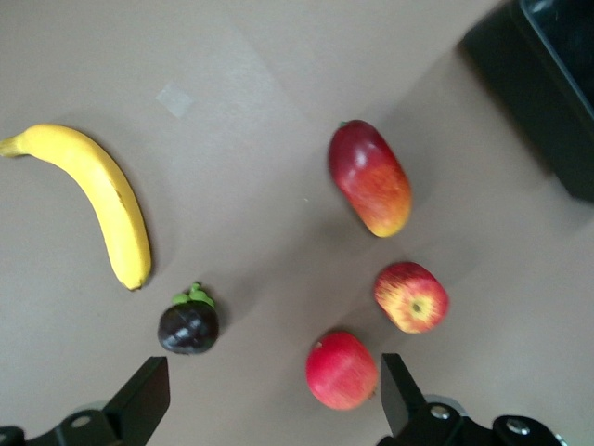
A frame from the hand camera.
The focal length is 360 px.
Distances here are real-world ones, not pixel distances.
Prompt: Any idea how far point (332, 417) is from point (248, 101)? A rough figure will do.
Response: 39 centimetres

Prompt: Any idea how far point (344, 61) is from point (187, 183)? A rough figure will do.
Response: 20 centimetres

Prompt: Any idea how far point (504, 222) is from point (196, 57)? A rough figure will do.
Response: 38 centimetres

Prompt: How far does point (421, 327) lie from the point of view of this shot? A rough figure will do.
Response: 36 centimetres

